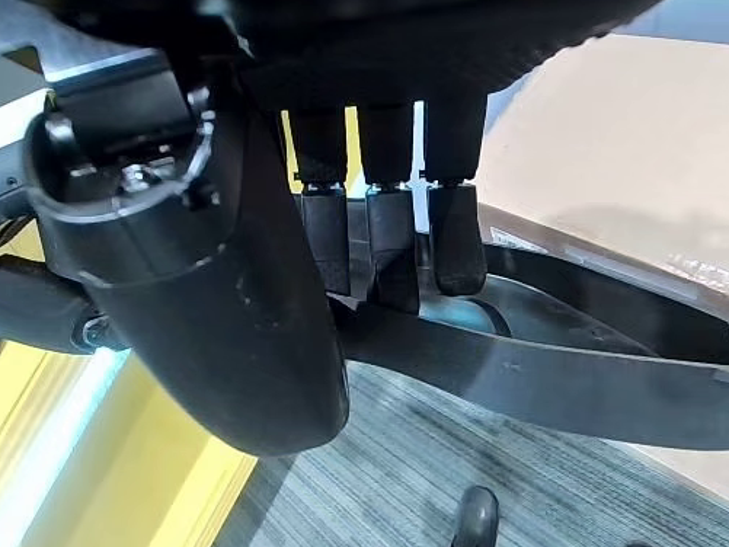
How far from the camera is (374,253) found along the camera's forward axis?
13.1 cm

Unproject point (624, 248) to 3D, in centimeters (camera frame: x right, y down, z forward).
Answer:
(24.7, -2.5, 43.3)

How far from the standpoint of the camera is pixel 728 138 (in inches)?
16.76

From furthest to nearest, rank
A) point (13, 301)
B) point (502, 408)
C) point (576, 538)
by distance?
point (576, 538) > point (13, 301) > point (502, 408)

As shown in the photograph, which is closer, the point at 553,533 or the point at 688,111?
the point at 688,111

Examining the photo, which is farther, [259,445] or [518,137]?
[518,137]

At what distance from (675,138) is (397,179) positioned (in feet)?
1.477

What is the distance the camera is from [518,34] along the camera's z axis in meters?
0.059

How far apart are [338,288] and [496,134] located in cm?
48.6

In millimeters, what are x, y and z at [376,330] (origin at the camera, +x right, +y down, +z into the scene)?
(3, 15, 115)

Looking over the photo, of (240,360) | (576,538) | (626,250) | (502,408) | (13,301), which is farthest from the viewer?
(576,538)

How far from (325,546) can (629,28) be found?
0.918m

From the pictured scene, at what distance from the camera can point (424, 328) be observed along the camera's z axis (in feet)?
0.362

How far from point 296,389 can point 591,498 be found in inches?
29.65

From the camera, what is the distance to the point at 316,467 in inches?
35.09

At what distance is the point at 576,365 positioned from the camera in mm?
104

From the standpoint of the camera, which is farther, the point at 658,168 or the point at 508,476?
the point at 508,476

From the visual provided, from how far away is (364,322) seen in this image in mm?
116

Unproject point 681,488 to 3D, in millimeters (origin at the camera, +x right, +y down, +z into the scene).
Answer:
(429, 291, 626)

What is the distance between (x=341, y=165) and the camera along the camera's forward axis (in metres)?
0.129

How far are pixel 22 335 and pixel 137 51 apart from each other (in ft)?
0.682

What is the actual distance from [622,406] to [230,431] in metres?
0.091

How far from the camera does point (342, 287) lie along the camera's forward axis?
131mm
